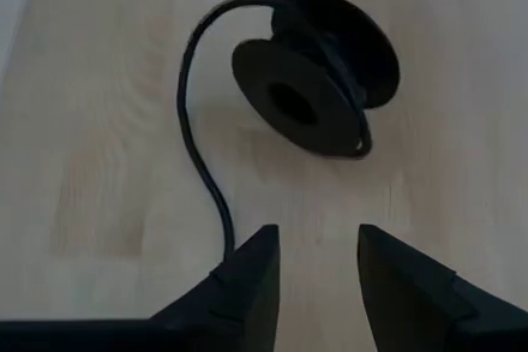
In the approach direction, what's the distance between the fingertips and the reel located at (316,58)?
A: 5.3cm
B: 19.9cm
C: 10.3cm
D: 2.8cm
A
